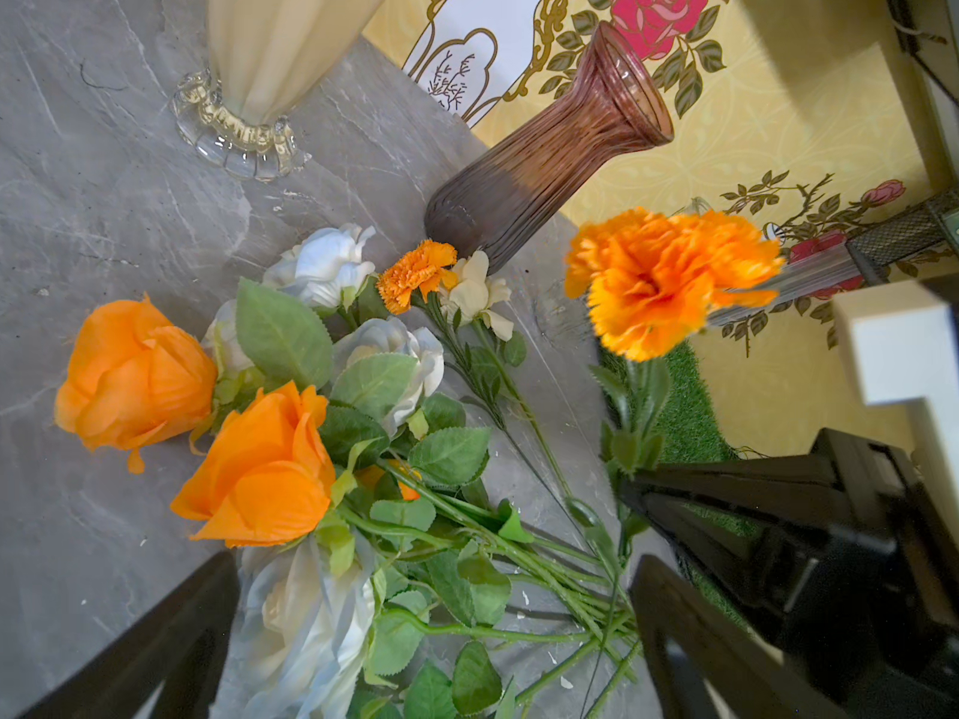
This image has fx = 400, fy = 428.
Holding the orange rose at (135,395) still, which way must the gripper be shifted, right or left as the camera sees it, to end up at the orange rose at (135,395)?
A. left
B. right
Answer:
A
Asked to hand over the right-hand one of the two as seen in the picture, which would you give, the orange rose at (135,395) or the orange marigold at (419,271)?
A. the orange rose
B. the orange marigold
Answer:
B
